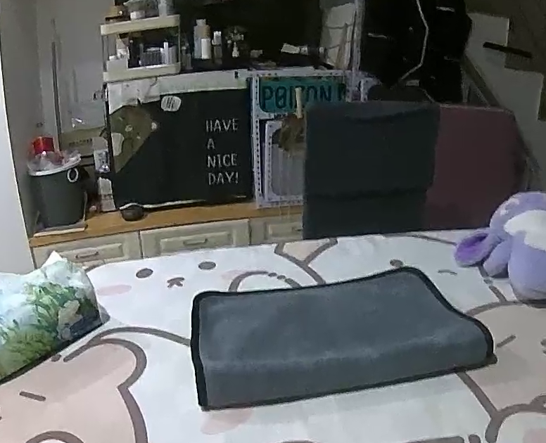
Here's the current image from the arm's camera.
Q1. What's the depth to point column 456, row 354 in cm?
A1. about 49 cm

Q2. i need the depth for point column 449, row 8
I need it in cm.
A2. about 205 cm

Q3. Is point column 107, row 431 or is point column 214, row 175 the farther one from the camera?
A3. point column 214, row 175

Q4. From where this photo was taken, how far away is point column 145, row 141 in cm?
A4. about 224 cm

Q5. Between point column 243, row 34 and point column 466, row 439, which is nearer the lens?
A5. point column 466, row 439

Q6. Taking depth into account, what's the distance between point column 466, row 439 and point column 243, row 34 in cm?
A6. about 211 cm

